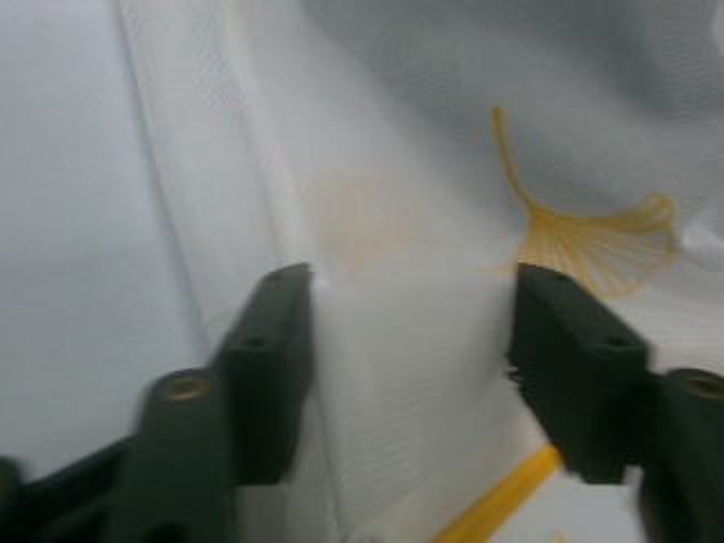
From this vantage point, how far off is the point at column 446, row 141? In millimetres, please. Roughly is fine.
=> The point at column 446, row 141 is at a depth of 171 millimeters.
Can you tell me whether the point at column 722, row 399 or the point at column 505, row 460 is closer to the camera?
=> Of the two, the point at column 722, row 399 and the point at column 505, row 460, the one nearest the camera is the point at column 722, row 399.
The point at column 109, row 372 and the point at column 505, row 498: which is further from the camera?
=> Between the point at column 109, row 372 and the point at column 505, row 498, the more distant from the lens is the point at column 505, row 498.
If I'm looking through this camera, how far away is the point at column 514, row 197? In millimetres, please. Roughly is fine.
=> Seen from the camera, the point at column 514, row 197 lies at a depth of 177 millimeters.
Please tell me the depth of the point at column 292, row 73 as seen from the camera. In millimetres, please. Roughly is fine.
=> The depth at the point at column 292, row 73 is 146 millimeters.
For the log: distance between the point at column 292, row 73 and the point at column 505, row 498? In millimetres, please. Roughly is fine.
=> A straight line from the point at column 292, row 73 to the point at column 505, row 498 would be 139 millimeters long.
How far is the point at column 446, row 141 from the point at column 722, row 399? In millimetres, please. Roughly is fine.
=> The vector from the point at column 446, row 141 to the point at column 722, row 399 has a length of 125 millimeters.
